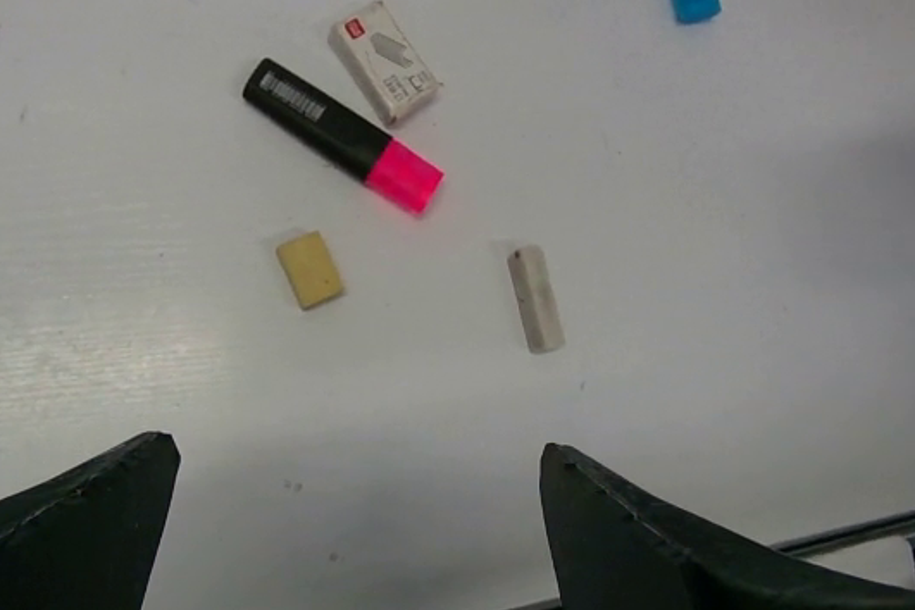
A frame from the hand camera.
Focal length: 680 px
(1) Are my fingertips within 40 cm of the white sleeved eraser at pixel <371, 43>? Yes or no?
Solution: Yes.
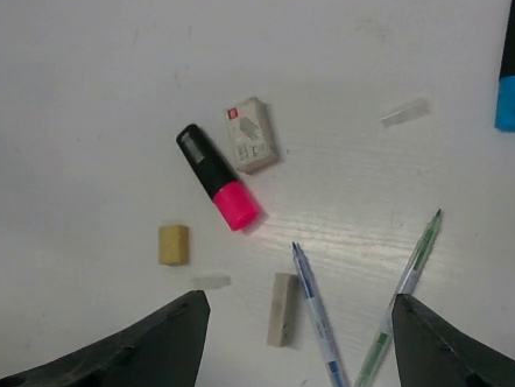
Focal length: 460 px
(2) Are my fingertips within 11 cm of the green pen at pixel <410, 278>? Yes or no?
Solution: No.
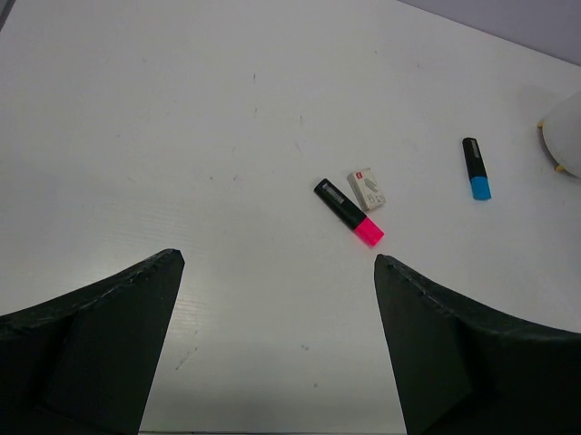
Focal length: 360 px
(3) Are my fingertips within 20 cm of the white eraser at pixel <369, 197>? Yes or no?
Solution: No.
